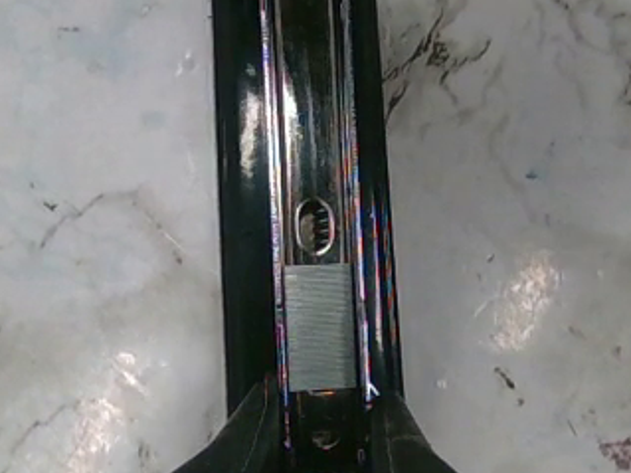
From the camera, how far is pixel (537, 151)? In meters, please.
Approx. 0.169 m
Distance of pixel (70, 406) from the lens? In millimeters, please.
Approx. 159 mm
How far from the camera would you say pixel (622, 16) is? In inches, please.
Approx. 6.8 in
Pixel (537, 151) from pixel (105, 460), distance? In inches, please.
Approx. 4.4 in
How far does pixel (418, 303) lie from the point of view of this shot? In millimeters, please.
Approx. 165 mm
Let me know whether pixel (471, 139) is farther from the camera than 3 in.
Yep
